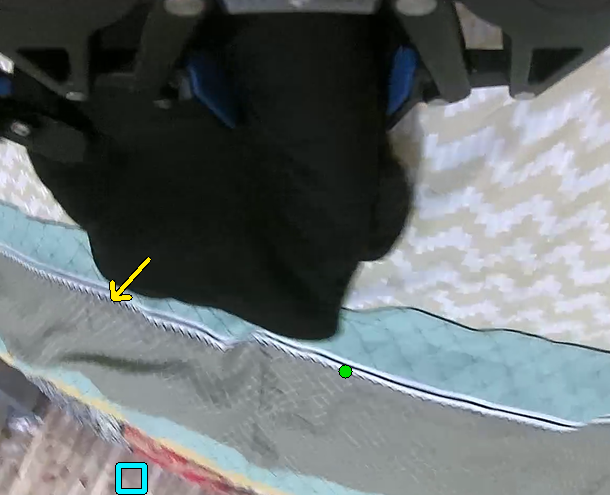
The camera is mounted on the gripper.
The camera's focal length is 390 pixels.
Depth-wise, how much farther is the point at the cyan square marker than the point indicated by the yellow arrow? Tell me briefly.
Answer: 556 millimeters farther.
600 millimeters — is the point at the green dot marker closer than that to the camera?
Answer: yes
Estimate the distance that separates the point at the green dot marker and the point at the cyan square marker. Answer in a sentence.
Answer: They're about 997 millimeters apart.
